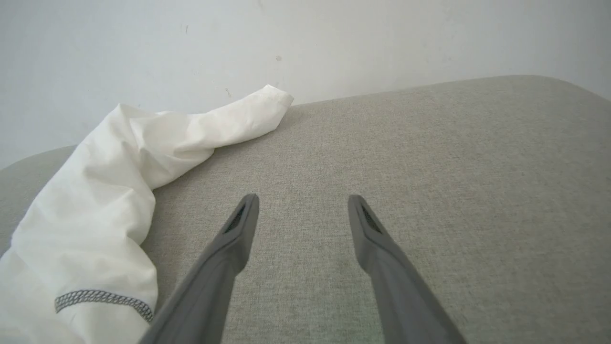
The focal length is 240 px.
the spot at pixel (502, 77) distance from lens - 12.7 inches
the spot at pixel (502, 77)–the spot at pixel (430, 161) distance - 9.5 inches
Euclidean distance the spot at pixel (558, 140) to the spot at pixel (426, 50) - 10.7 inches
